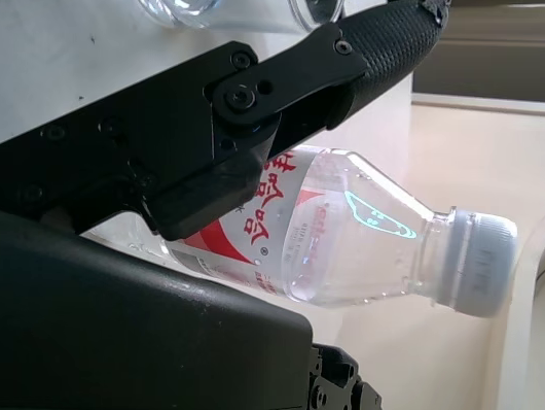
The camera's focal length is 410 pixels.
Checking: how far is point (x=125, y=305) from my camera right now? I need it in metres. A rough figure will do.
Answer: Roughly 0.06 meters from the viewpoint.
Point (x=37, y=189) — depth? I need it in metres. A rough figure will do.
Answer: Around 0.07 meters.
Find the depth of point (x=25, y=201). I need it in metres. A rough figure will do.
Answer: The camera is 0.07 meters from point (x=25, y=201).
Give the 3D distance separating point (x=39, y=168) and point (x=125, y=305). I need it in metres. A rough figure will do.
Answer: Best guess: 0.03 meters.
Depth to point (x=81, y=116), please. I need it in metres. A rough figure will do.
Answer: About 0.07 meters.
what depth is point (x=48, y=202) at
I need it in metres. A rough figure will do.
Answer: 0.07 meters or so.
